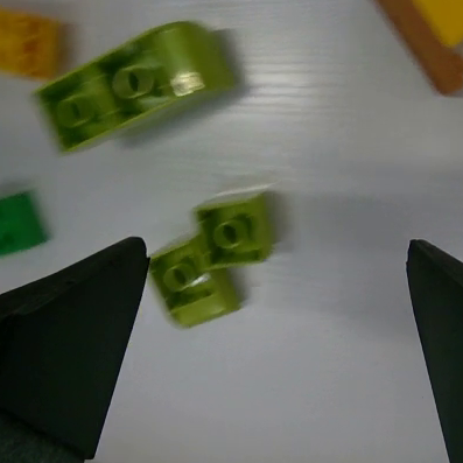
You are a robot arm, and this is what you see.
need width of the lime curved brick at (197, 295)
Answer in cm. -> 3.5 cm
